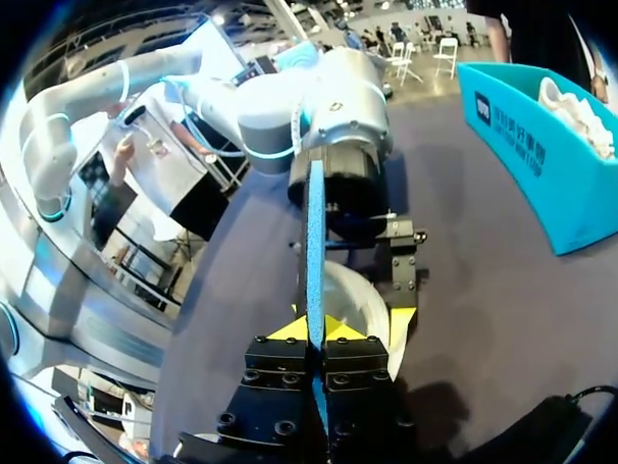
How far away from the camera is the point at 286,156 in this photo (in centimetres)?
31.6

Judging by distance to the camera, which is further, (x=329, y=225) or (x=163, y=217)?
(x=163, y=217)

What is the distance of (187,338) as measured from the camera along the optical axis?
1.048 ft

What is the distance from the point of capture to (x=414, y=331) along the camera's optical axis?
0.18 meters

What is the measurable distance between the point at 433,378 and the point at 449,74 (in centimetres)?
462.6

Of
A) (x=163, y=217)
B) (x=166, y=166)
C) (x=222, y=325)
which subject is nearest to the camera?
(x=222, y=325)

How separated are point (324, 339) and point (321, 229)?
0.05 m

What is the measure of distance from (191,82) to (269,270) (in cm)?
46.4

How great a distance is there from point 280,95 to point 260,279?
0.892 ft

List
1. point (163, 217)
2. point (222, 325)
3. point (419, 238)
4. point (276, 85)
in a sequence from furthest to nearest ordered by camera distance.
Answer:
point (163, 217), point (222, 325), point (276, 85), point (419, 238)

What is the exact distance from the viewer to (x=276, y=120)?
0.826ft

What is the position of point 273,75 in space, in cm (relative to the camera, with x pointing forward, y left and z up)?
(24.3, 5.2, 22.1)

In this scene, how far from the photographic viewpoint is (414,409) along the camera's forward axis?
12.6cm

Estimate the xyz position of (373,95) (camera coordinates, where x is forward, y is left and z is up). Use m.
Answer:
(0.205, -0.073, 0.160)

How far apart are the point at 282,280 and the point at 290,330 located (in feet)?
0.69

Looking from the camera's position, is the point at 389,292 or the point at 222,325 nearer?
the point at 389,292

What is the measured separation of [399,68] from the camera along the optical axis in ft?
9.84

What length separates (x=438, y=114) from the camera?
15.96 inches

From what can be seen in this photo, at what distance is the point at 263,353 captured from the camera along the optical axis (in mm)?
77

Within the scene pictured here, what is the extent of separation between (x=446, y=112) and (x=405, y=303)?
0.51 metres

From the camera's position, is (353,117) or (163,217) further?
(163,217)

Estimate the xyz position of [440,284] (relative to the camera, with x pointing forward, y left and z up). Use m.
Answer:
(0.193, -0.139, -0.055)

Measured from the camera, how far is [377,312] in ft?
0.51
